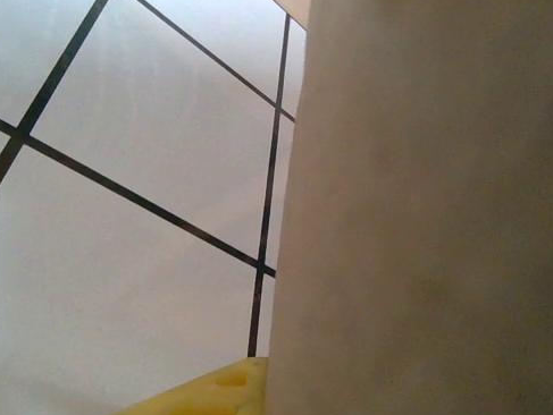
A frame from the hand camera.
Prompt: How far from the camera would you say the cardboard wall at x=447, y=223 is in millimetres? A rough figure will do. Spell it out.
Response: Forty-eight millimetres

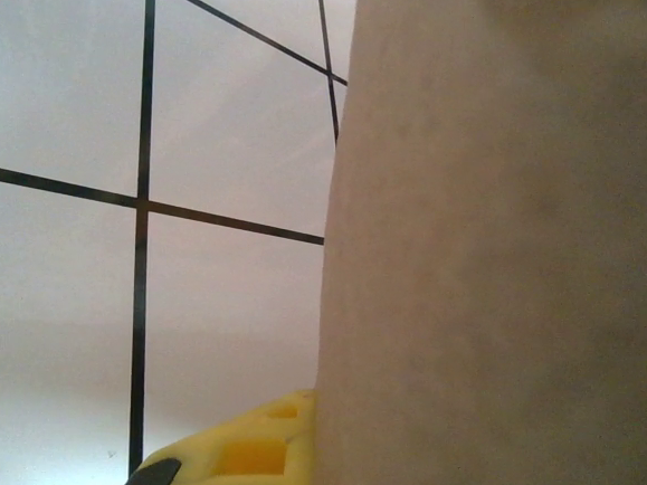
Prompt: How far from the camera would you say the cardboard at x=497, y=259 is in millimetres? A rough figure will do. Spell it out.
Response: Forty-five millimetres

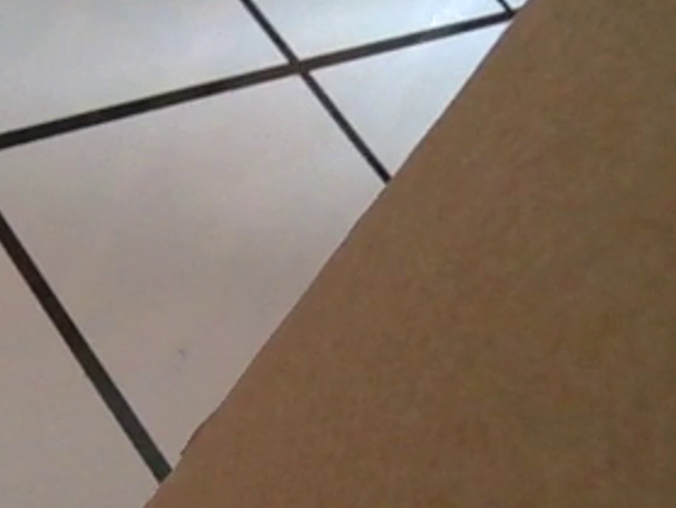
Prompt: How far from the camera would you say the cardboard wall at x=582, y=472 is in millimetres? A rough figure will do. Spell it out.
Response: Fifty-two millimetres

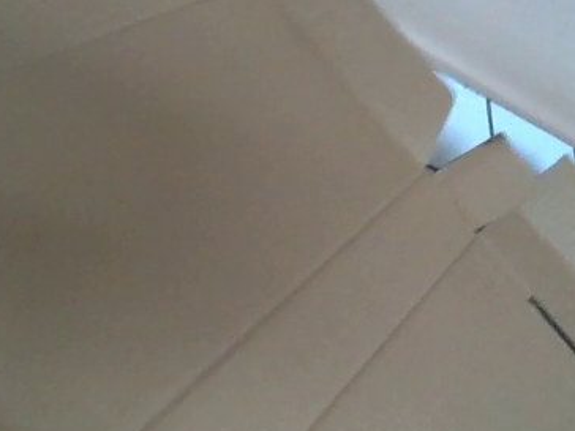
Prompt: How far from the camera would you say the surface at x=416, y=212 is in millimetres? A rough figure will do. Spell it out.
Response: Three hundred sixty-nine millimetres

